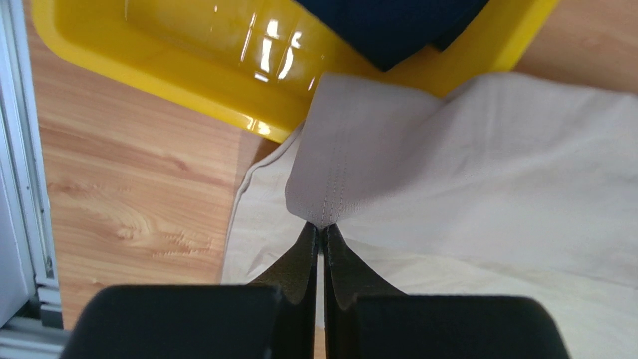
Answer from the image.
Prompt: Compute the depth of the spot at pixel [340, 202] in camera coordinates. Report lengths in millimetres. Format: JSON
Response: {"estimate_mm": 141}

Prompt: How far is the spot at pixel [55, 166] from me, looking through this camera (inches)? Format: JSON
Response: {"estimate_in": 10.9}

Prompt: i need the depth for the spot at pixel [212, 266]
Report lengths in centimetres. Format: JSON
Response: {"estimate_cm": 33.4}

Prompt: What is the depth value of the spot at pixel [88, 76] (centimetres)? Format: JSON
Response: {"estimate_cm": 24.1}

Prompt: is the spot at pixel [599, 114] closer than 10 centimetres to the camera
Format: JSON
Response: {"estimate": false}

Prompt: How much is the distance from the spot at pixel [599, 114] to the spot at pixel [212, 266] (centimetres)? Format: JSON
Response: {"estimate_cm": 34.0}

